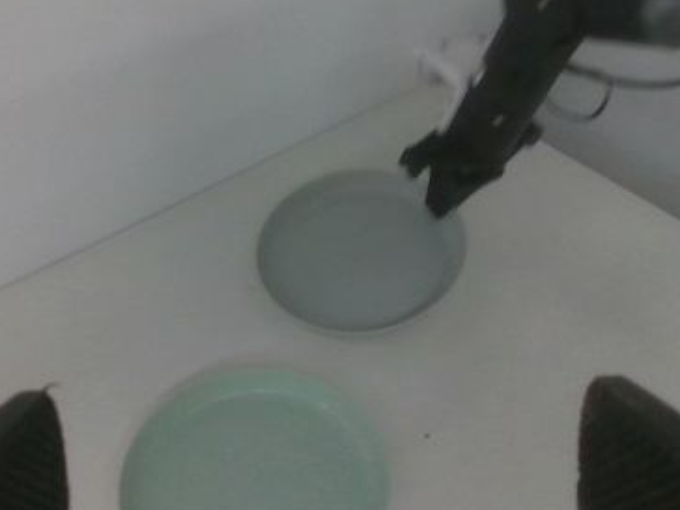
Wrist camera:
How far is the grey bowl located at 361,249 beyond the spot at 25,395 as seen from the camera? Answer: 65.8cm
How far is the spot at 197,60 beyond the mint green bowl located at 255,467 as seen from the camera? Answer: 12.4cm
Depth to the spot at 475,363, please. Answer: 68.8cm
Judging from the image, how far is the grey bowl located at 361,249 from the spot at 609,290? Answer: 21.8cm
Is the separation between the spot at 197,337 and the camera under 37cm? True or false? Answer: False
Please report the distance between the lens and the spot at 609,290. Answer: 74.7cm
